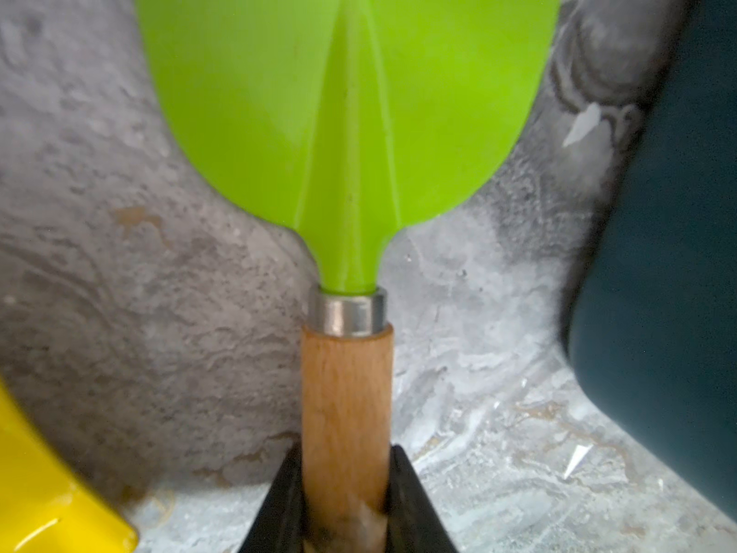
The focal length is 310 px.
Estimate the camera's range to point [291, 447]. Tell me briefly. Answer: 89 mm or so.
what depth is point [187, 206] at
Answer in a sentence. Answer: It's 61 mm away.
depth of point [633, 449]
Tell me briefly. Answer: Roughly 158 mm.
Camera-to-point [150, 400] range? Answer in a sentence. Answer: It's roughly 70 mm from the lens.
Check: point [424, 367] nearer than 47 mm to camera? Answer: No.
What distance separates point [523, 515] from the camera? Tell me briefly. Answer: Maybe 144 mm.
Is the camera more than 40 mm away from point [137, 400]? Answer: Yes.
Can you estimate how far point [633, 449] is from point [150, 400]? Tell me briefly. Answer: roughly 205 mm
